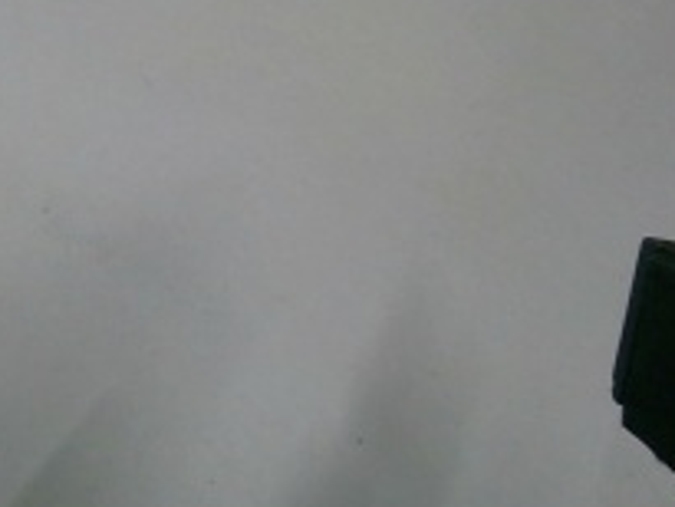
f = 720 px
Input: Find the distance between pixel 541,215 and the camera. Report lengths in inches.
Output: Estimated at 7.8in.
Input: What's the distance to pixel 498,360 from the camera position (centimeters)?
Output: 16.4cm.
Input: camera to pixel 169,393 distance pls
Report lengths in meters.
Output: It's about 0.135m away.
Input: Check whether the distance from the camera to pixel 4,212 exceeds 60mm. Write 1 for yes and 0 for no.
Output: 1
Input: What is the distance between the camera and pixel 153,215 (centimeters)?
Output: That's 15.9cm.
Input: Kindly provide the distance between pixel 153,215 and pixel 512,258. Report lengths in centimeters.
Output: 8.7cm or so.
